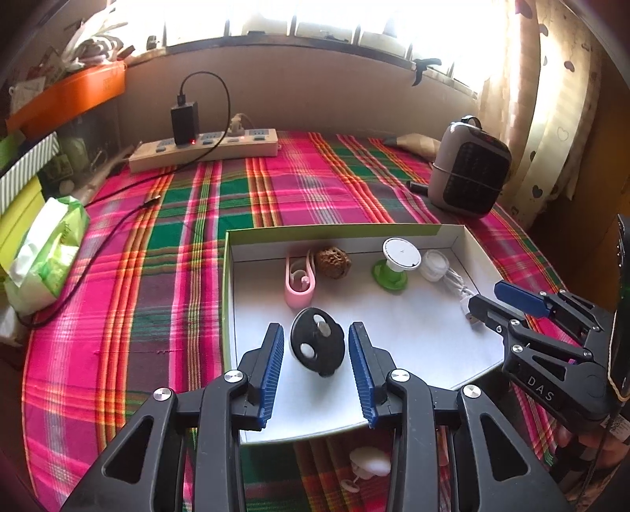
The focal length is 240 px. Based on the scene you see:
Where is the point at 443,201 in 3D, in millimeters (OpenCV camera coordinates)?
(180, -92, 295)

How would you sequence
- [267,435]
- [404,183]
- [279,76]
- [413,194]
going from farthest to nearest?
[279,76] > [404,183] > [413,194] > [267,435]

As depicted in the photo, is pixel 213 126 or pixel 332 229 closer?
pixel 332 229

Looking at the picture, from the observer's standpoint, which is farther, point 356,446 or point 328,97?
point 328,97

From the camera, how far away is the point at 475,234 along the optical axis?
0.28 meters

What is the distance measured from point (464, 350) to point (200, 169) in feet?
1.28

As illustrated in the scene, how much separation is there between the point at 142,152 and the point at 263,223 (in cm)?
28.3

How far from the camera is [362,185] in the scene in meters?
0.32

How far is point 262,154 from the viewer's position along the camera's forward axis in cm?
34.2

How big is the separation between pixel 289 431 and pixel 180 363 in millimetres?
85

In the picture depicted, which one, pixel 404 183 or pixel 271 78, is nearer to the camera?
pixel 404 183

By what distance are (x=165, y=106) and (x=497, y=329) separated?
24.63 inches

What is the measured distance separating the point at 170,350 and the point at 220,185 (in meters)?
0.21

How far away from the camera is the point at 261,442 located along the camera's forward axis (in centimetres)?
9.0

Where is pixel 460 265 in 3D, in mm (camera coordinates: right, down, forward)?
(162, -2, 235)

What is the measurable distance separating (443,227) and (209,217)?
0.799 feet

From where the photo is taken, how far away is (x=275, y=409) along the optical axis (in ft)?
0.42

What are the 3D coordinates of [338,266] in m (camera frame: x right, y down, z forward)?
(0.018, -0.001, 0.183)

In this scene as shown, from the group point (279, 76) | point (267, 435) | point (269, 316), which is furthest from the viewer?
point (279, 76)

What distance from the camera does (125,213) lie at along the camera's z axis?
0.744 feet

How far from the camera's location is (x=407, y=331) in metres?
0.18

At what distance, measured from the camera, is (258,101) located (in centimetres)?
41.3

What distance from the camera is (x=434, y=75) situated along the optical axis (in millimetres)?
413
